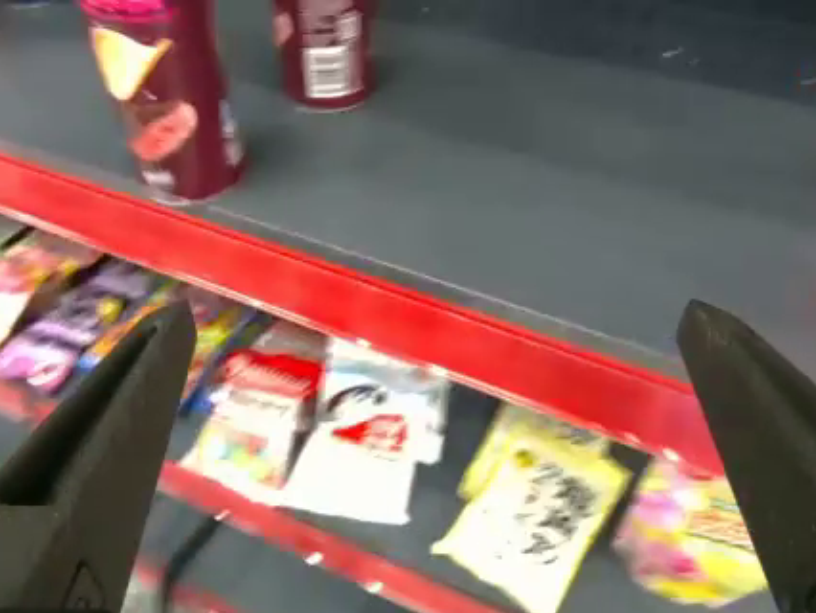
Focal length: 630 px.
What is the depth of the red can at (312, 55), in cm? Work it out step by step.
Actual size ≈ 6.0 cm
Edges: (280, 55), (368, 55)
Size in pixels = 368 - 280 = 88 px
Depth = focal length * actual size / size in pixels = 630 * 6.0 / 88 = 43.0 cm
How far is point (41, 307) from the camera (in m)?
0.888
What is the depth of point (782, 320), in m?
0.314
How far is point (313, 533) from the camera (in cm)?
68.8
